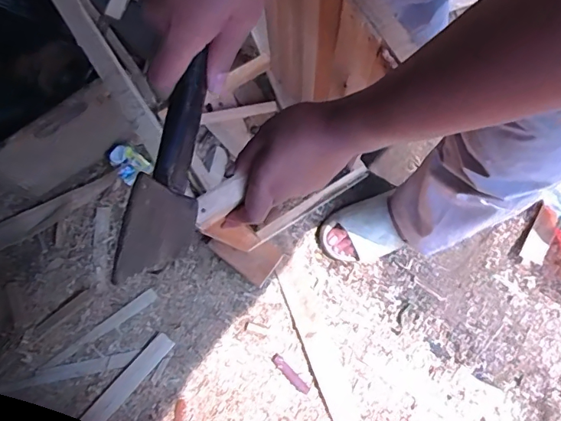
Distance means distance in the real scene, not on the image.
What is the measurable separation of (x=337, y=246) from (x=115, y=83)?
65.1 cm

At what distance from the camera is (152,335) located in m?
0.97

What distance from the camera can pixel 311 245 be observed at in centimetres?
104.7

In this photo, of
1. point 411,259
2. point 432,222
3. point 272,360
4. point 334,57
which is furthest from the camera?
point 411,259

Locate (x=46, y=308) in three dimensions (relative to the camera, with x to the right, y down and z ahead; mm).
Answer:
(-471, 196, 954)

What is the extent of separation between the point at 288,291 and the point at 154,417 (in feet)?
1.17

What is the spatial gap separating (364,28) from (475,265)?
77.9 centimetres

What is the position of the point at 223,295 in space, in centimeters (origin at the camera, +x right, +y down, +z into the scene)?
(-12.0, 17.8, 99.8)

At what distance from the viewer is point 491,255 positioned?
1115 millimetres

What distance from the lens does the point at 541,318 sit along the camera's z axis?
1142 mm

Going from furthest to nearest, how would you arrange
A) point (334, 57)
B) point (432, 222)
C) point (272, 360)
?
point (272, 360), point (432, 222), point (334, 57)

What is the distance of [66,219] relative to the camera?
39.77 inches

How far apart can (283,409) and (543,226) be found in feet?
2.33

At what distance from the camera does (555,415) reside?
114.0 cm

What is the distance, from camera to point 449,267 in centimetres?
110.8

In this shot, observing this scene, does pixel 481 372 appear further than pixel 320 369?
Yes

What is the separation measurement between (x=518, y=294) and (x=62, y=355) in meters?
1.02

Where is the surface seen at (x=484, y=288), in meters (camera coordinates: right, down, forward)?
(0.481, 0.183, 1.120)

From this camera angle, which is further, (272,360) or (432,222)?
(272,360)

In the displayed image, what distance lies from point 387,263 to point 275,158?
0.71m

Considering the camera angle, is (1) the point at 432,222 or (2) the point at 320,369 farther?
(2) the point at 320,369

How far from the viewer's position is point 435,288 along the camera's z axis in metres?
1.10

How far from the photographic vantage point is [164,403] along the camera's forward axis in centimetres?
91.4
